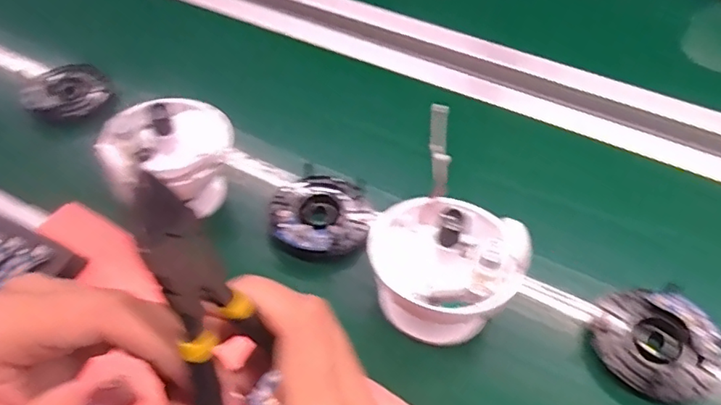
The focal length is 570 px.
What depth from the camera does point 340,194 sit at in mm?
591

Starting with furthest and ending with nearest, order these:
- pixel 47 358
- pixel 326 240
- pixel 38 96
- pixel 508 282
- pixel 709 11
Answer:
pixel 709 11
pixel 38 96
pixel 326 240
pixel 508 282
pixel 47 358

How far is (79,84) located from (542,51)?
838 millimetres

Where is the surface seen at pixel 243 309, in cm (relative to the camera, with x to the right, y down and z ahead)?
(-3.8, 3.4, 17.8)

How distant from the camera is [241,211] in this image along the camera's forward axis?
1.986ft

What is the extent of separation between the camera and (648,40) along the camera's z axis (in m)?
1.020

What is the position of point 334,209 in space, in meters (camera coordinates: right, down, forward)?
(-0.028, 0.007, 0.587)

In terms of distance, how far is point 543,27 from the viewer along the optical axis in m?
1.098

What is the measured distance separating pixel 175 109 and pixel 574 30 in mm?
802

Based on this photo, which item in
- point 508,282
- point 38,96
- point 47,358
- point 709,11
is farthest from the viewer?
point 709,11

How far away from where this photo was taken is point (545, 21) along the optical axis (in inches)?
42.97

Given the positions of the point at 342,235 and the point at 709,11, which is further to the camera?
the point at 709,11

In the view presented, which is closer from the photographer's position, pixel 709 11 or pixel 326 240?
pixel 326 240

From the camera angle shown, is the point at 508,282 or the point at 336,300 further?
the point at 336,300

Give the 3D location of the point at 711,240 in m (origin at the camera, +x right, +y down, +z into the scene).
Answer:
(0.593, 0.065, 1.010)

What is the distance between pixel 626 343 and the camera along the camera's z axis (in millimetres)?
506

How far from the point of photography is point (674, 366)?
49.1 cm

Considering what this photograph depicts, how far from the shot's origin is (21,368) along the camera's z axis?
0.178 meters

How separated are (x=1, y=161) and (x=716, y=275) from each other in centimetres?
142.1

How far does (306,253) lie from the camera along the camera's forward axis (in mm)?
541

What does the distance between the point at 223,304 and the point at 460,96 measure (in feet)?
3.324

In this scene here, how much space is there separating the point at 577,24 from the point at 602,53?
6.9 cm

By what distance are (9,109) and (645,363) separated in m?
1.110
